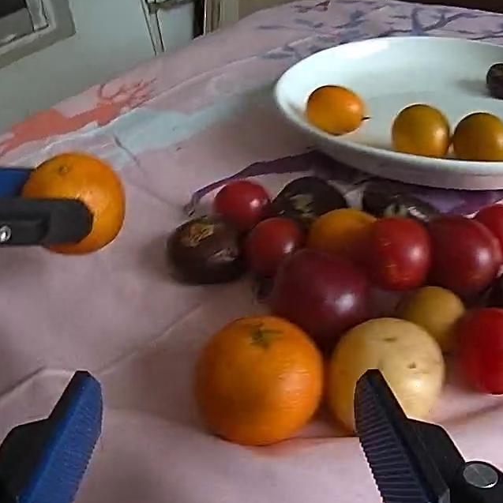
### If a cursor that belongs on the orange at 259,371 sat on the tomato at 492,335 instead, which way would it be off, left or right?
right

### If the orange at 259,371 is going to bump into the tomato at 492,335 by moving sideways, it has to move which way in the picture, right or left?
right

